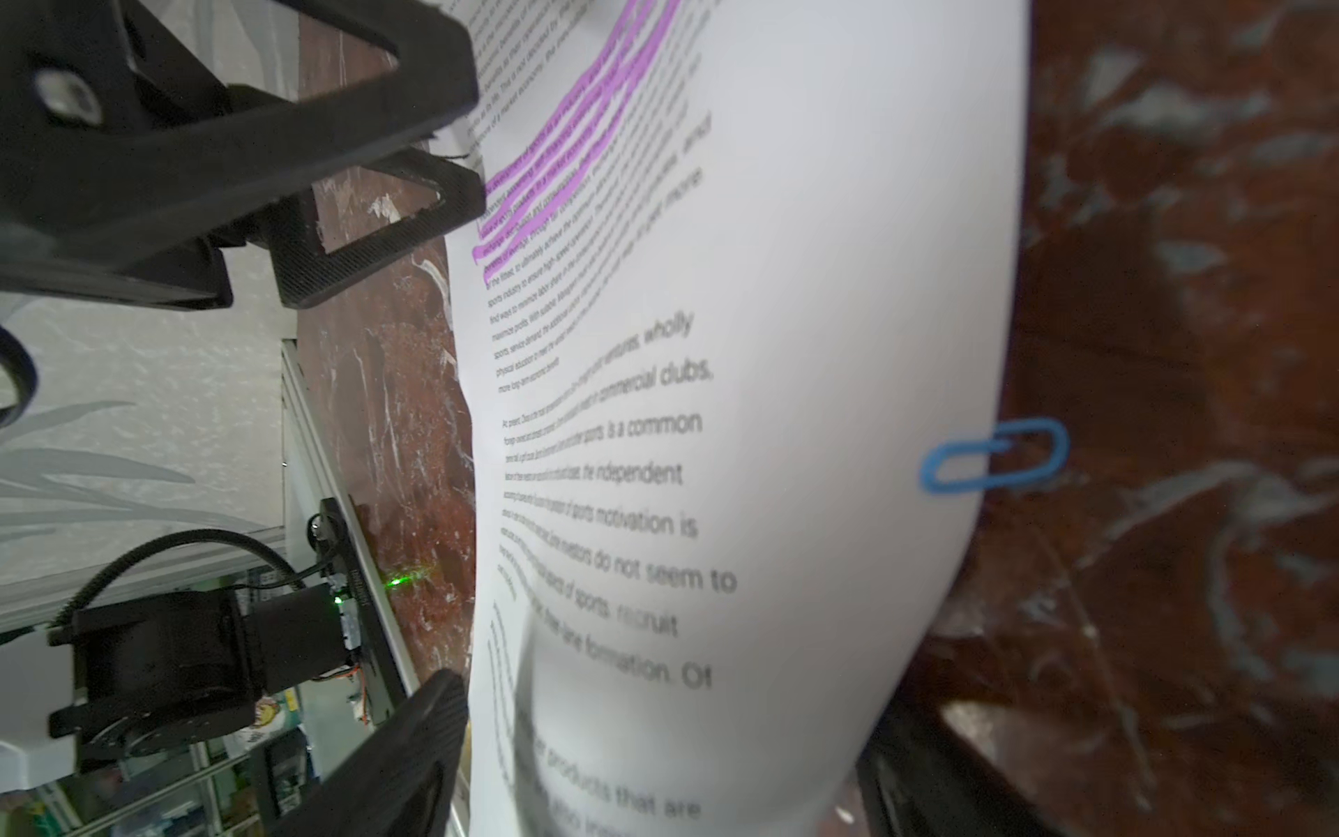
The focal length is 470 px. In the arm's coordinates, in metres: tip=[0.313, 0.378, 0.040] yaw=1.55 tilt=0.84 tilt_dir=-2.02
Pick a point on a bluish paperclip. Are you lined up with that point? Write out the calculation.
Bluish paperclip: pixel (1029, 425)
Going straight down, the gripper lands at: (746, 627)
Offset right in the picture ≈ 0.050 m
Offset up in the picture ≈ 0.053 m
Picture right, in the arm's axes = (cos(yaw), sin(yaw)) = (cos(1.55), sin(1.55)) = (0.021, 1.000)
Picture up, in the arm's axes = (-sin(yaw), cos(yaw)) = (-1.000, 0.021)
Move = offset right · picture right + offset up · picture up = 0.050 · (0.021, 1.000) + 0.053 · (-1.000, 0.021) = (-0.052, 0.051) m
Goal = tip + move = (0.313, 0.378) + (-0.052, 0.051) = (0.261, 0.429) m
Length of the move = √((-0.052)² + 0.051²) = 0.073 m
Lined up (within 0.02 m)? 0.073 ≥ 0.02, so no
